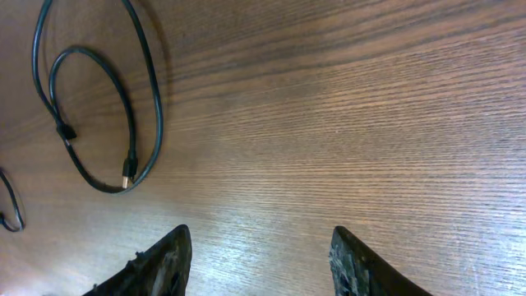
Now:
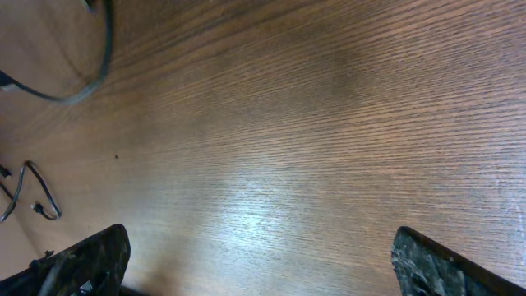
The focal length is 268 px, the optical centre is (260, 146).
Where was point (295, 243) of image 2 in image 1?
[272, 281]
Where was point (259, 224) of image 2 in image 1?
[239, 259]
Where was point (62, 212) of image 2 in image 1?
[26, 224]
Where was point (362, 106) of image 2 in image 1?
[346, 161]
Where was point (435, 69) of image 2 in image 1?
[410, 139]
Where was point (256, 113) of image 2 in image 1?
[249, 154]
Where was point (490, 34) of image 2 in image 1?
[454, 119]
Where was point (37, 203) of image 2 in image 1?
[0, 212]
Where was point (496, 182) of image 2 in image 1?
[457, 242]
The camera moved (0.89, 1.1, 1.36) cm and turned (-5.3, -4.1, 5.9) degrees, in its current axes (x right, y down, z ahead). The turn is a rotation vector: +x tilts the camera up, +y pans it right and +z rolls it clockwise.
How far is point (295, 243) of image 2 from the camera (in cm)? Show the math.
Match in image 1: (272, 281)
Lens distortion: small
Without the rotation = (272, 281) rotated by (5.3, 4.1, -5.9) degrees = (303, 249)
Parallax in x = 303 - 295 = 8 px, too small to triangulate
Estimated depth: about 22.3 cm
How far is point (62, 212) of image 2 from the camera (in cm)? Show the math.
Match in image 1: (26, 224)
Lens distortion: small
Without the rotation = (26, 224) rotated by (5.3, 4.1, -5.9) degrees = (70, 215)
Parallax in x = 70 - 62 = 8 px, too small to triangulate
Estimated depth: about 54.1 cm
